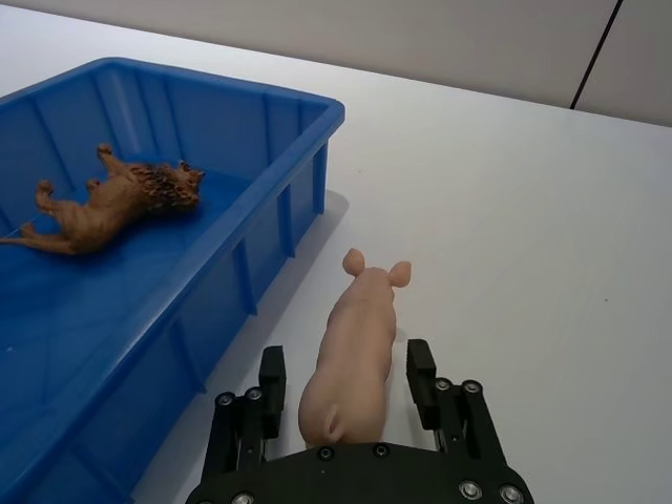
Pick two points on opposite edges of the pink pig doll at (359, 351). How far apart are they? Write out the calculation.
Real span ≈ 2.8 cm
Edge pixels: (321, 345), (391, 357)
Span in the image = sqrt((391 - 321)^2 + (357 - 345)^2) = 71 px
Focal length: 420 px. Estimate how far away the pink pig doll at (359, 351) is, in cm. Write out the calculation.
Depth = focal length * real span / span in the image = 420 * 2.8 / 71 = 16.6 cm
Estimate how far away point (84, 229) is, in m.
0.227
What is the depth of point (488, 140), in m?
0.374
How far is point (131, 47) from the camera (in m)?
0.499
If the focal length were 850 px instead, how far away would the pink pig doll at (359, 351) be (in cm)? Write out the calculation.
Depth = focal length * real span / span in the image = 850 * 2.8 / 71 = 33.5 cm
